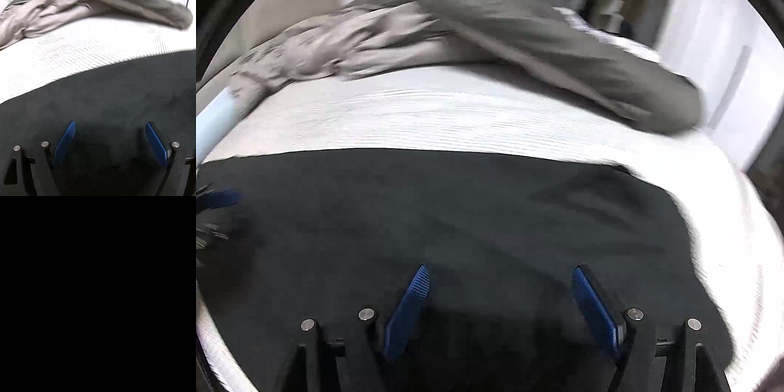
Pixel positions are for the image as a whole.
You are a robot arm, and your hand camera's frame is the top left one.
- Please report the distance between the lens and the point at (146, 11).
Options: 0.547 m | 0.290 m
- 0.290 m
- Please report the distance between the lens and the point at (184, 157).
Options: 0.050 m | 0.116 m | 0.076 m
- 0.050 m
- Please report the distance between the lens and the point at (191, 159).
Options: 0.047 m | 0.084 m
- 0.047 m
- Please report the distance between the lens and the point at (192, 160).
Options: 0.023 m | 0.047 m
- 0.047 m
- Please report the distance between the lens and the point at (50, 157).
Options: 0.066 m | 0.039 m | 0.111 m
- 0.066 m
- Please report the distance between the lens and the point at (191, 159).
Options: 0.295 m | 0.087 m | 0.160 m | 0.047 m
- 0.047 m
